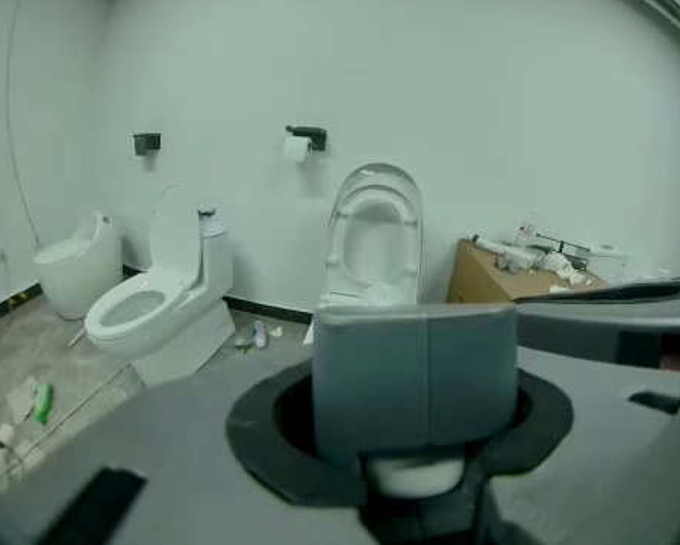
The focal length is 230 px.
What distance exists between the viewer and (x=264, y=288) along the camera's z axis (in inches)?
56.89

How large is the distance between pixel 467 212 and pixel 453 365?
1122 millimetres

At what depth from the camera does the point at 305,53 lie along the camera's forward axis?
2.698 feet

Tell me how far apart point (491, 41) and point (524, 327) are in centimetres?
133.2

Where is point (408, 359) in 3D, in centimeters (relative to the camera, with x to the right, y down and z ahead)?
(1.9, 2.7, 6.6)

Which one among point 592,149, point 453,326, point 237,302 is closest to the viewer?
point 453,326

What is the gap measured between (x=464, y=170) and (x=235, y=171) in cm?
120.8

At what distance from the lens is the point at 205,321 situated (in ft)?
3.824

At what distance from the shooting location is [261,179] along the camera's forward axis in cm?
115.5

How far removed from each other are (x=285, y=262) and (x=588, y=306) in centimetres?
133.4

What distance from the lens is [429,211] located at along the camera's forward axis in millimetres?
1016

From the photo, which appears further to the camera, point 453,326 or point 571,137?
point 571,137

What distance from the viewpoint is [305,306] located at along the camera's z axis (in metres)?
1.430

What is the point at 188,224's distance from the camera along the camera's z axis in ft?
3.245

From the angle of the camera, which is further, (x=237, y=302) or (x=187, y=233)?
(x=237, y=302)

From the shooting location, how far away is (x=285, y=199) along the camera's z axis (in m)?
1.168

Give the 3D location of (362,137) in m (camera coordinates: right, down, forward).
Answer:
(0.085, -0.629, 0.944)

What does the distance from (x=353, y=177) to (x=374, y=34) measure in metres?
0.751

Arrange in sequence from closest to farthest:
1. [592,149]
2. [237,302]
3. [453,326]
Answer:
[453,326] → [592,149] → [237,302]

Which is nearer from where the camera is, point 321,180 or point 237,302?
point 321,180

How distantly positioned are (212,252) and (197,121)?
0.788 meters

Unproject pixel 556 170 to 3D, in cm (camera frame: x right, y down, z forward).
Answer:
(108.2, -48.1, 74.5)

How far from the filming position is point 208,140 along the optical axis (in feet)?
3.715
